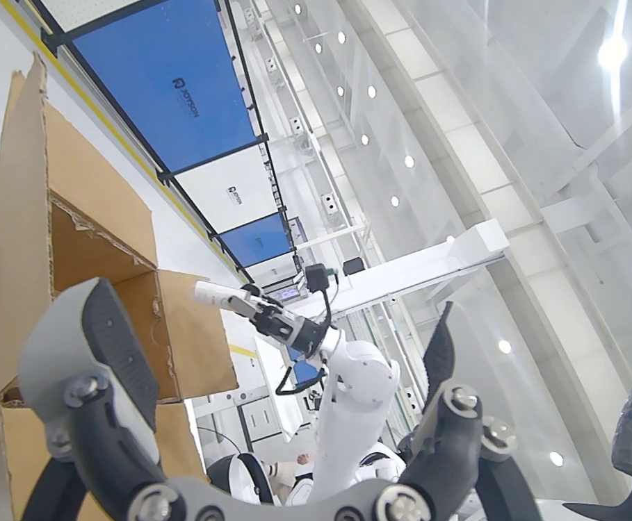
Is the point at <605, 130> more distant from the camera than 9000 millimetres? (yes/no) No.
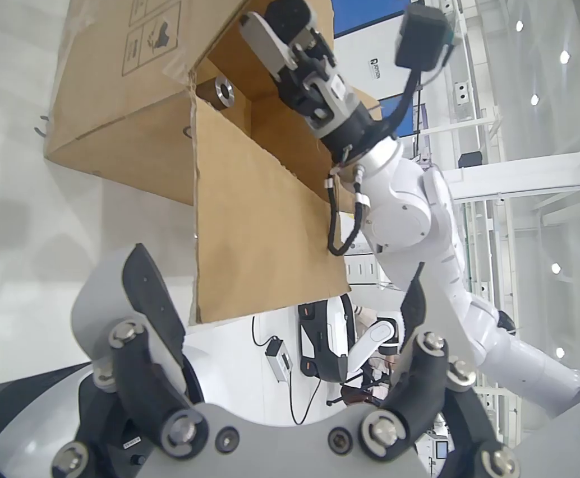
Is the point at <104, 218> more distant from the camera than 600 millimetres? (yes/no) No.
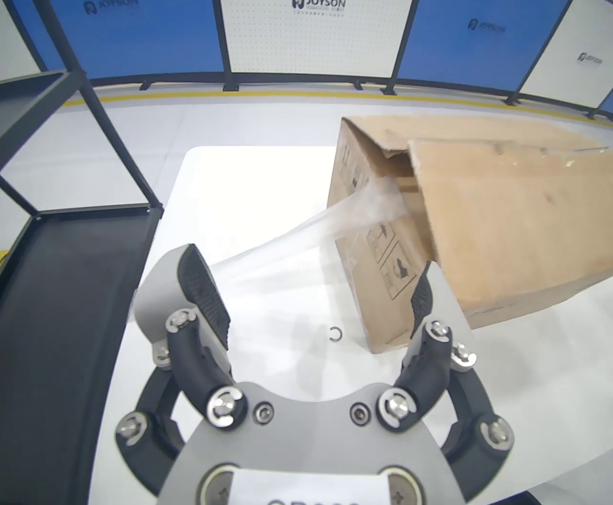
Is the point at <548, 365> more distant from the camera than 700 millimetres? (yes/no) No.
